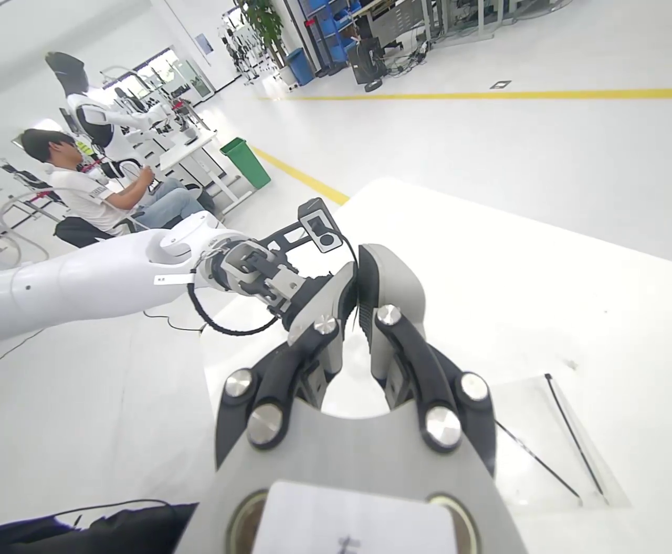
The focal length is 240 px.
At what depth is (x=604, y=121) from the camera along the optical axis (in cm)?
132.1

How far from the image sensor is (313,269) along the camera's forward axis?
1.635ft

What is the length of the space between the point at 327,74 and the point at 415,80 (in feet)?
8.738

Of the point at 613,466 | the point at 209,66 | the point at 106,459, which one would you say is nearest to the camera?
the point at 613,466

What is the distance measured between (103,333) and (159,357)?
98.5 centimetres

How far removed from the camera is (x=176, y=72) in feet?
15.993

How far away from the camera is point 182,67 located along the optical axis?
4885mm

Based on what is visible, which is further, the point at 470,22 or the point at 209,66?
the point at 209,66

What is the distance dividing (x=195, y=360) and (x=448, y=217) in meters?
1.797

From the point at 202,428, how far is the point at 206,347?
1.160 metres

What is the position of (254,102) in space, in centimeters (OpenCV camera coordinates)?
(-224.1, -346.1, 513.6)

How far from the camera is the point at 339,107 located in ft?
10.760

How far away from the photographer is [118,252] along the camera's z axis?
0.894 ft

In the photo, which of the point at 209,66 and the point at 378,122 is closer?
the point at 378,122

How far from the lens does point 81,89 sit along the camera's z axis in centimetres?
177.8

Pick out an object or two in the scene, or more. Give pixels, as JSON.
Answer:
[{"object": "zip tie", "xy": [355, 315]}]

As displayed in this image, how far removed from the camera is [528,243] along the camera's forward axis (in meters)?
0.358

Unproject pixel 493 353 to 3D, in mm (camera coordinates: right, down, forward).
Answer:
(171, 118, 291)
